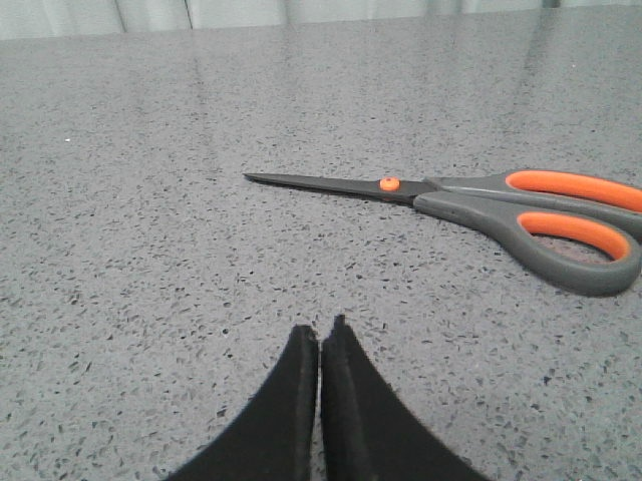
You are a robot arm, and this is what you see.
Seen from the camera, the scissors at column 482, row 200 lies at a depth of 230 mm.
The left-right offset of the scissors at column 482, row 200 with respect to the end effector is 77 mm to the right.
